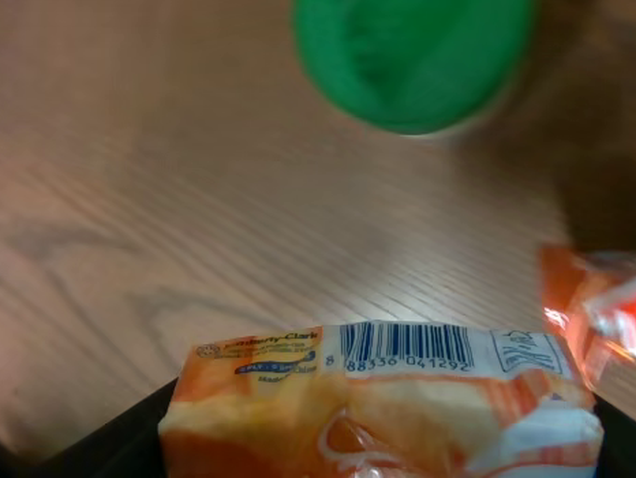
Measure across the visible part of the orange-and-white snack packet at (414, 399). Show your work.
Physical size ≈ 6.7 cm
Endpoints: (174, 399), (593, 399)
Apparent size = 593 - 174 = 419 px
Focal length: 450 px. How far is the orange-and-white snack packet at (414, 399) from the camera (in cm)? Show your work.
Depth = focal length · physical size / apparent size = 450 · 6.7 / 419 = 7.2 cm
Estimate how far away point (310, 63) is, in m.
0.13
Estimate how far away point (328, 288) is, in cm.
23.1
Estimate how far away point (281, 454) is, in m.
0.07
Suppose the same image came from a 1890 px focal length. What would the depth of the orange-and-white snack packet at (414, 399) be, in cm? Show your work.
Depth = focal length · physical size / apparent size = 1890 · 6.7 / 419 = 30.2 cm
